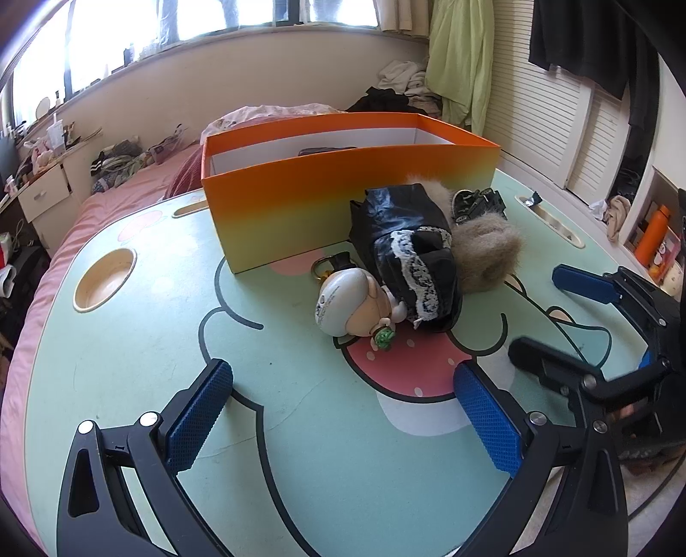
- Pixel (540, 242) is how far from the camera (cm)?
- 19.9 centimeters.
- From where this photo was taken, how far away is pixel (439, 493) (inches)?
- 3.2 inches.
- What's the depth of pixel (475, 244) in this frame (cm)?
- 13.1 centimeters.
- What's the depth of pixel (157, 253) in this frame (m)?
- 0.192 meters.
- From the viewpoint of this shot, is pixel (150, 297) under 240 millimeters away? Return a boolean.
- True
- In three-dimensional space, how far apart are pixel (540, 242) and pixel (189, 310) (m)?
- 0.303 meters.
